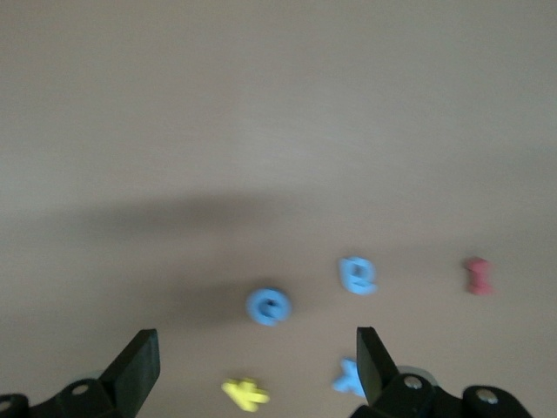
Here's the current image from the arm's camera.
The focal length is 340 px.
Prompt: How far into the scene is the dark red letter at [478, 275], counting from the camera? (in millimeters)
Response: about 309 millimeters

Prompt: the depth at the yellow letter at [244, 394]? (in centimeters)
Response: about 30.4 centimeters

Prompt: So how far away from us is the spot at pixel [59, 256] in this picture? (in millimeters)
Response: about 289 millimeters

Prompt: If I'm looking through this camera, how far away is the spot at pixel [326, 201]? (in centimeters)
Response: about 29.7 centimeters

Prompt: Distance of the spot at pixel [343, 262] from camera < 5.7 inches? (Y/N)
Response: N

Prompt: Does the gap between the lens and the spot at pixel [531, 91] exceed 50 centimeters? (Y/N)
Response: N

